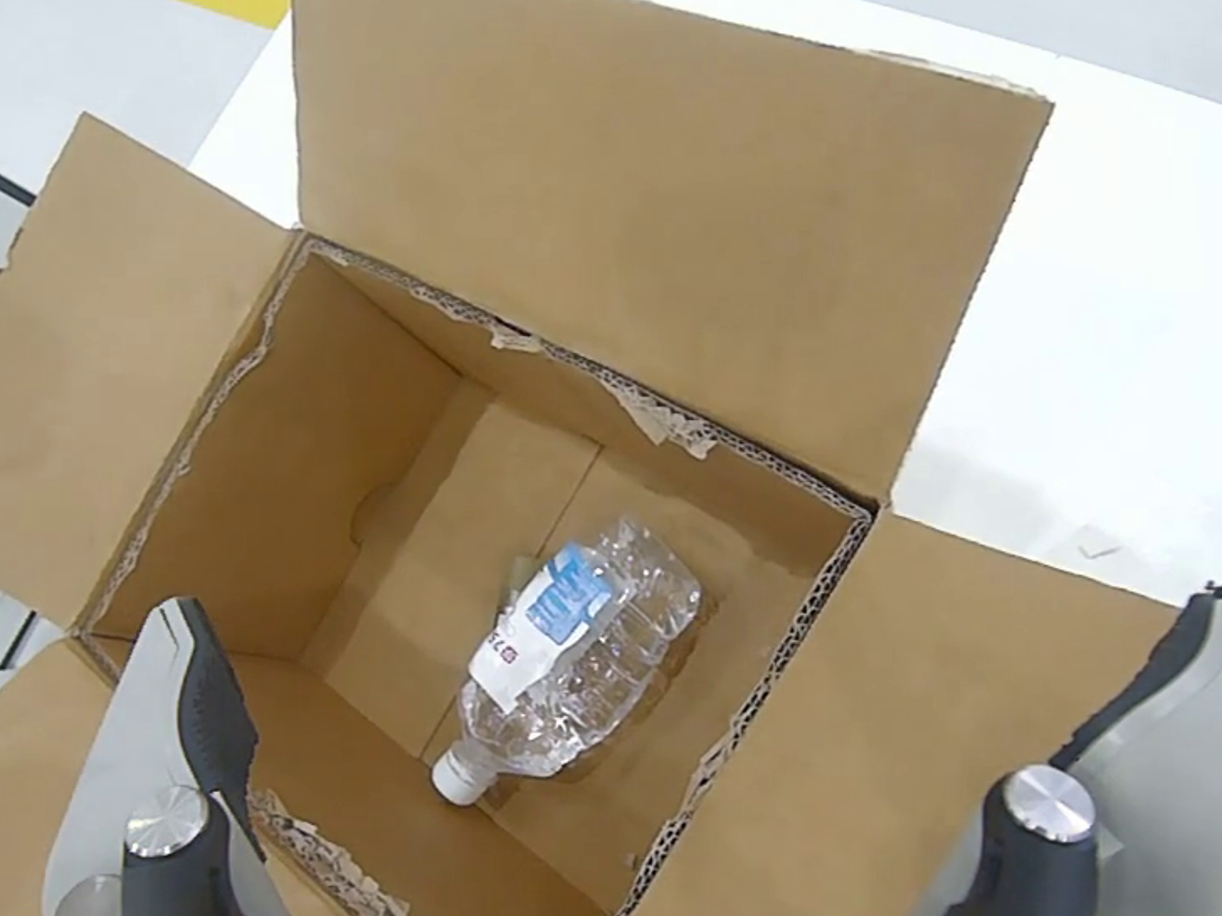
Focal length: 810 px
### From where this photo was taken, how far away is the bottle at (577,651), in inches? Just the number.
16.6

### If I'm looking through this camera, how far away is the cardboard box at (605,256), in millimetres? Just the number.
294

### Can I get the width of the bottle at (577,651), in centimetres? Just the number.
8.3

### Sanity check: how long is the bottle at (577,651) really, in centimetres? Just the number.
17.8

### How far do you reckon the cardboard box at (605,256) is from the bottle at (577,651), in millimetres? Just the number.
210

